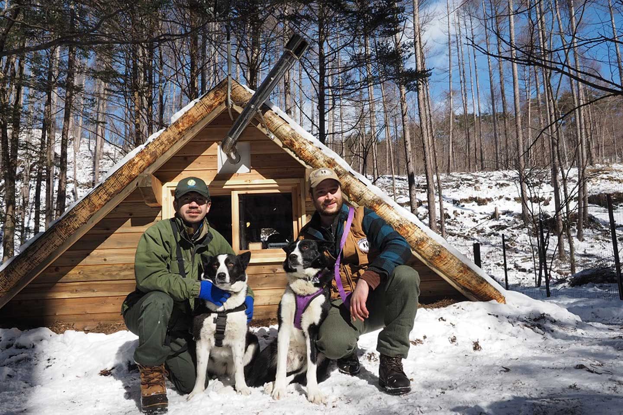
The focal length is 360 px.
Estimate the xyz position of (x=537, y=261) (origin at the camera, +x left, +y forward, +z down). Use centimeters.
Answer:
(-739, 1177, 178)

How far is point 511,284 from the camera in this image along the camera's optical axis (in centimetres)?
934

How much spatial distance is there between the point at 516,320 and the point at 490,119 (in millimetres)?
36147

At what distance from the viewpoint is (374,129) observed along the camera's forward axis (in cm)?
1906

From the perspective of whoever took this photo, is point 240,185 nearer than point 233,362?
No

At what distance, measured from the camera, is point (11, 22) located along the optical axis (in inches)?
99.0

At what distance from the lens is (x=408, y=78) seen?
37.0 feet

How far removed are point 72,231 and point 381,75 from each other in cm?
1003

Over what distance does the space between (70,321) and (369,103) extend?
1640cm

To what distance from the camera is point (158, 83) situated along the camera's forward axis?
11500 mm

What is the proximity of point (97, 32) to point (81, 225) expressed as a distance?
1.97 m

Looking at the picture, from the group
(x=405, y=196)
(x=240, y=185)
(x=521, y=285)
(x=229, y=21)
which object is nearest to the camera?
(x=229, y=21)

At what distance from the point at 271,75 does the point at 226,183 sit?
154 cm

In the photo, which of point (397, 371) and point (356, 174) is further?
point (356, 174)

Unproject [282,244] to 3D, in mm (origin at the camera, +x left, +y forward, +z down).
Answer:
(403, 5027, 524)

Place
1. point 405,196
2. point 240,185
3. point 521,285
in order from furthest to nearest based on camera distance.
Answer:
point 405,196 → point 521,285 → point 240,185

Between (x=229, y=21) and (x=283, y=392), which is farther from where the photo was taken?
(x=229, y=21)

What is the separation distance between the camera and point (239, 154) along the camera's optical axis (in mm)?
4598

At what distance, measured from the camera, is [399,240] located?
8.77 feet

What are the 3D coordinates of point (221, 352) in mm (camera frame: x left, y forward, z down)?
(689, 2742, 1108)

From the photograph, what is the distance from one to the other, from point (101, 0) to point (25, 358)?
3493 mm

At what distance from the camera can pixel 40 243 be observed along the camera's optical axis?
11.8 ft

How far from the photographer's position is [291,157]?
470 centimetres
